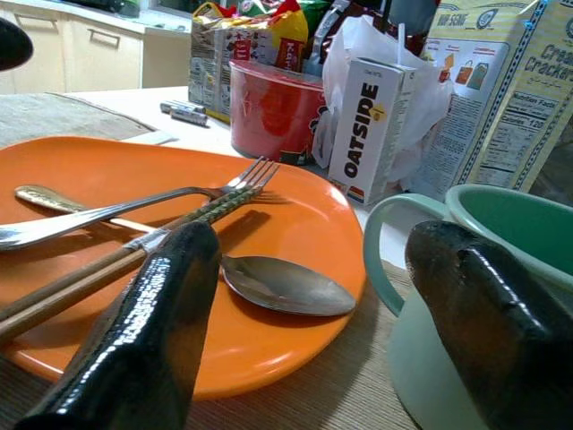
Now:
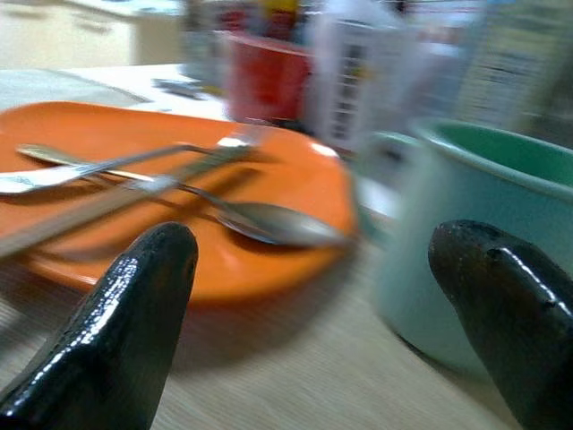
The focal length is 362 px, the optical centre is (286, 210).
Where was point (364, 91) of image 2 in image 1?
[379, 131]
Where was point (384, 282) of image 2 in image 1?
[404, 363]
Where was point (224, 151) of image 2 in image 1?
[231, 194]
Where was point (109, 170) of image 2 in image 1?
[112, 219]
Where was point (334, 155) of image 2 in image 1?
[346, 201]
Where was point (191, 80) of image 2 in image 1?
[199, 106]
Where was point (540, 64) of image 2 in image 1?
[561, 108]
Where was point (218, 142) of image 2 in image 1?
[226, 183]
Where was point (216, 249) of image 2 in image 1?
[221, 319]
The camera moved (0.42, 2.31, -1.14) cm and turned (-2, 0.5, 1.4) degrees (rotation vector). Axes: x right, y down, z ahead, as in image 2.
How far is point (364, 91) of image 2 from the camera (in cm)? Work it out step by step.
Match in image 1: (379, 131)
Lens distortion: small
With the camera's turn undone = (379, 131) rotated by (2, -0.5, -1.4) degrees = (374, 116)
Disparity in y = 116 - 91 = 25 px
Pixels from centre = 116 - 210 = -94 px
Depth = (focal length · move down - pixels from centre · move ahead) / disparity = (362 · 2.31 - (-94) · (-1.14)) / 25 = (836.22 - 107.16) / 25 = 729.06 / 25 = 29.2 cm
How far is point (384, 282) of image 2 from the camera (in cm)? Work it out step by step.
Match in image 1: (404, 363)
Lens distortion: small
With the camera's turn undone = (404, 363) rotated by (2, -0.5, -1.4) degrees = (402, 345)
Disparity in y = 345 - 282 = 63 px
Pixels from centre = 345 - 210 = 135 px
Depth = (focal length · move down - pixels from centre · move ahead) / disparity = (362 · 2.31 - 135 · (-1.14)) / 63 = (836.22 - (-153.9)) / 63 = 990.12 / 63 = 15.7 cm
